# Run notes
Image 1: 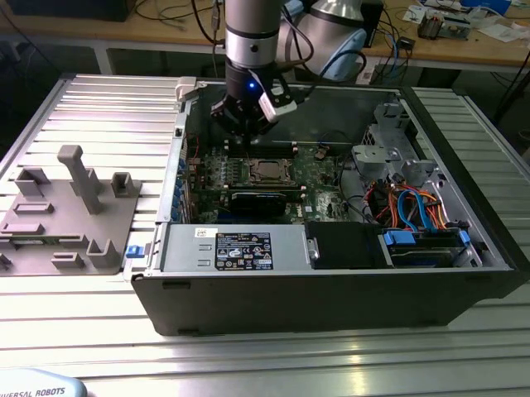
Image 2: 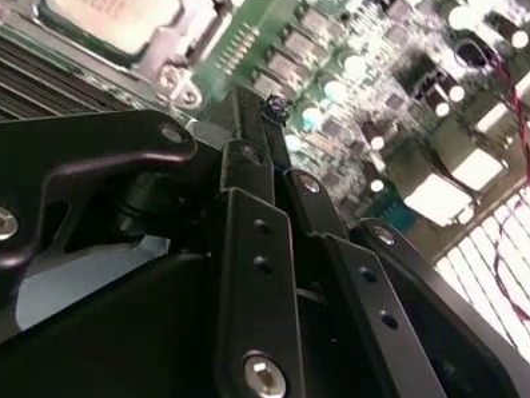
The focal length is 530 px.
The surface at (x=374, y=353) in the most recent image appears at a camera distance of 0.08 m.
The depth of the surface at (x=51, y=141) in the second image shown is 0.09 m.
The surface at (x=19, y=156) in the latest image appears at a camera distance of 0.08 m.
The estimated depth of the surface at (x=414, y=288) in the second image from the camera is 0.11 m.
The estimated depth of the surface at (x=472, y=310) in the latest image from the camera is 0.11 m.
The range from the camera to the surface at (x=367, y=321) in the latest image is 0.08 m.
